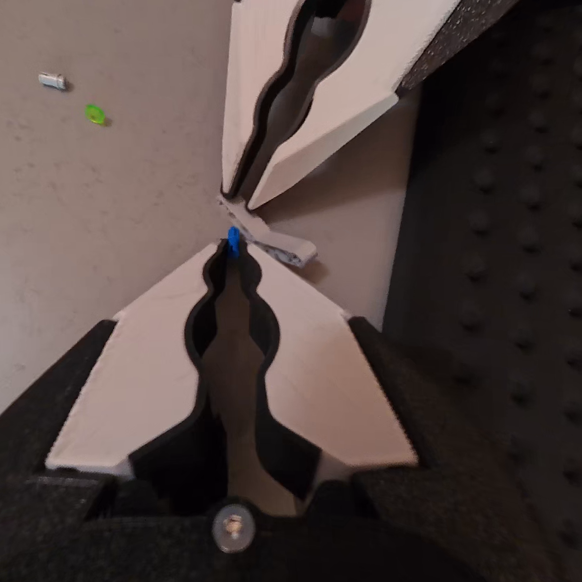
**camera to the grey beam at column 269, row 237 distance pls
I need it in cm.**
Approx. 16.0 cm

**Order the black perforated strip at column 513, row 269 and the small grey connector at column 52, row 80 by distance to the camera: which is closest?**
The small grey connector

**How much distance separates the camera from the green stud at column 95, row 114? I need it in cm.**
Approx. 14.7 cm

